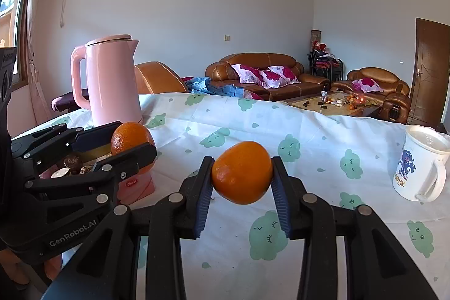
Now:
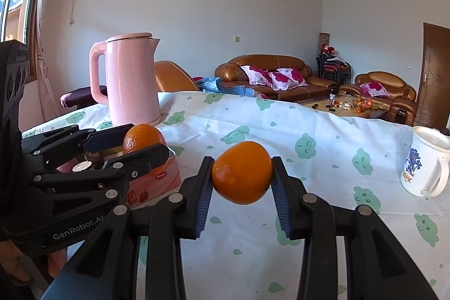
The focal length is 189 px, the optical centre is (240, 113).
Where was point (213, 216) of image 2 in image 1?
hidden
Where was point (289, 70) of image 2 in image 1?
[281, 68]
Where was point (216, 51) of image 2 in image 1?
[206, 50]
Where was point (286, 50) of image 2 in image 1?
[277, 48]
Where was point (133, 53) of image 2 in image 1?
[112, 56]
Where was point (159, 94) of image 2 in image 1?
[141, 97]
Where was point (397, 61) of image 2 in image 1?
[389, 57]
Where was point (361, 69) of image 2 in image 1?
[352, 65]
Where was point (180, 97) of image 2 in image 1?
[162, 99]
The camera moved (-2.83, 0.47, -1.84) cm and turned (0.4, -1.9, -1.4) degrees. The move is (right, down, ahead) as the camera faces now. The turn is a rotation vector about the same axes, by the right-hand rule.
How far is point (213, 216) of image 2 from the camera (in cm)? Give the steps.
Same point in image 1: hidden, so can't triangulate
Depth by eye ~ 19.5 cm
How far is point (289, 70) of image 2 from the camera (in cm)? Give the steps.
Same point in image 1: (281, 68)
Lens distortion: small
With the camera's turn undone = (281, 68) rotated by (-0.4, 1.9, 1.4) degrees = (289, 70)
Parallax in x = 289 - 289 = 0 px, too small to triangulate
Depth by eye ~ 301.5 cm
